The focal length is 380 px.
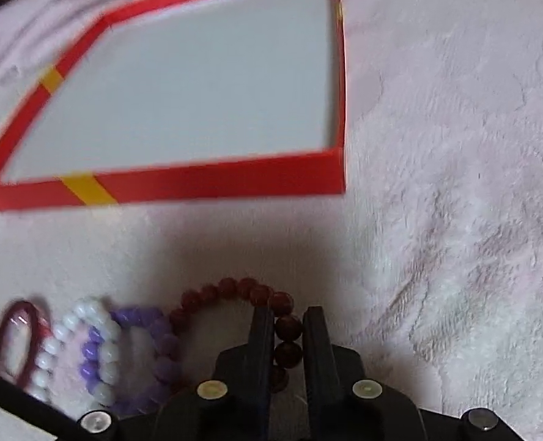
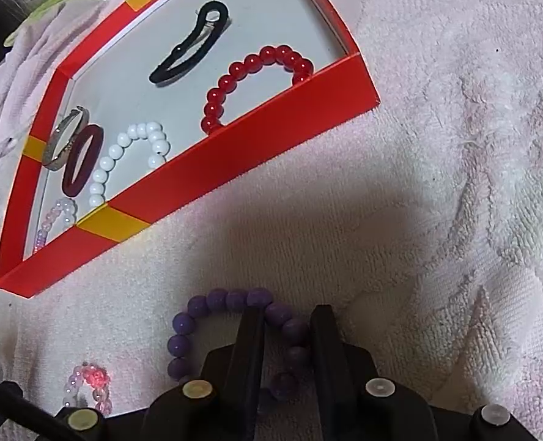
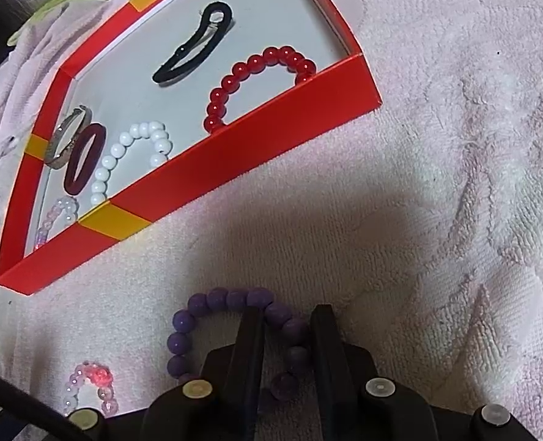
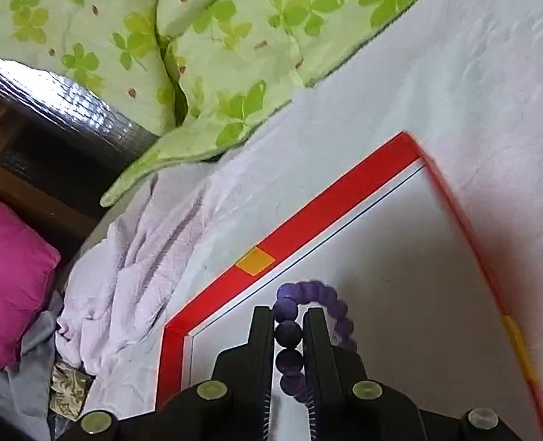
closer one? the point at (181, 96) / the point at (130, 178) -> point at (130, 178)
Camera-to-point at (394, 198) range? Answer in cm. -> 21.0
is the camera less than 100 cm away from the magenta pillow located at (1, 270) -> yes
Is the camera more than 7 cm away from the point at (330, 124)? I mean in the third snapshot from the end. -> yes
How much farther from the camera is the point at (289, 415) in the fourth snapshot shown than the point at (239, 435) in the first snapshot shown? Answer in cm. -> 13.1
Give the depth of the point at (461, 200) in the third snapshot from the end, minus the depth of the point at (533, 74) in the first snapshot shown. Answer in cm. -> -9.2
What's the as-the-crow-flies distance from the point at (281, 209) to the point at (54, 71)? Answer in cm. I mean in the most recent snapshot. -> 70.1
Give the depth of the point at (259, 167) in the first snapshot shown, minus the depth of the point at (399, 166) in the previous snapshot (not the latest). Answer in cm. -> 3.0
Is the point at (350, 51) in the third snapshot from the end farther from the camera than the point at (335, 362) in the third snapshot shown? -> yes
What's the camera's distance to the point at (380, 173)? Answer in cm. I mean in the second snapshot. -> 13.6
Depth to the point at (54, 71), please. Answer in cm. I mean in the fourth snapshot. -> 69.8
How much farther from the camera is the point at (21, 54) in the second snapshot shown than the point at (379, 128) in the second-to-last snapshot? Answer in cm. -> 30.3
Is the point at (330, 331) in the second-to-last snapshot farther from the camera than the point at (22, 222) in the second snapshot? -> no
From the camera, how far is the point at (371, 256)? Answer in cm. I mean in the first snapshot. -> 15.8
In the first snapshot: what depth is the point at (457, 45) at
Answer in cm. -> 23.8
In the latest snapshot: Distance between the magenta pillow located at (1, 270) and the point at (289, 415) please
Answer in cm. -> 77.6
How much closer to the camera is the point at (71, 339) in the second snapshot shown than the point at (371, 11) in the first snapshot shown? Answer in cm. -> 9.2
